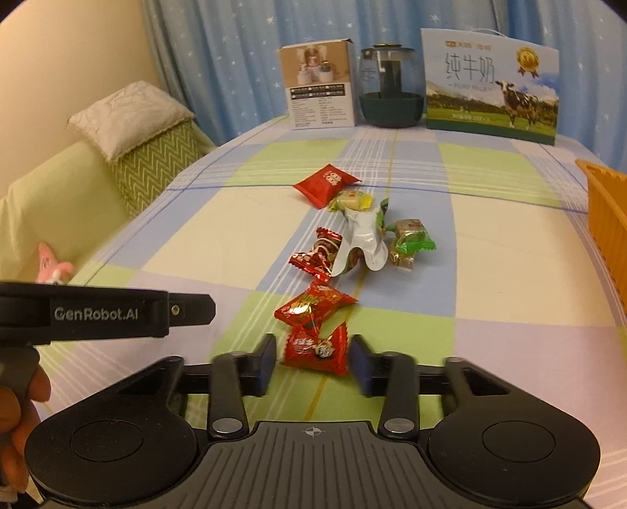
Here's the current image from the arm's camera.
**Question:** I'd like the distance from the camera to the spot at 265,51. Answer in inches.
**Answer:** about 32.4 inches

**Question:** Going by depth from the camera, is the spot at 343,127 the nearer one relative to the spot at 476,429? (yes/no)
**Answer:** no

**Question:** farther from camera: the spot at 529,368 than the spot at 152,282? (yes/no)
**Answer:** no

**Question:** nearer the camera? the spot at 525,127 or the spot at 445,284
**Answer:** the spot at 445,284

**Question:** Work out how far the spot at 265,51 is from the spot at 343,127. Answer in inches.
**Answer:** about 24.4 inches

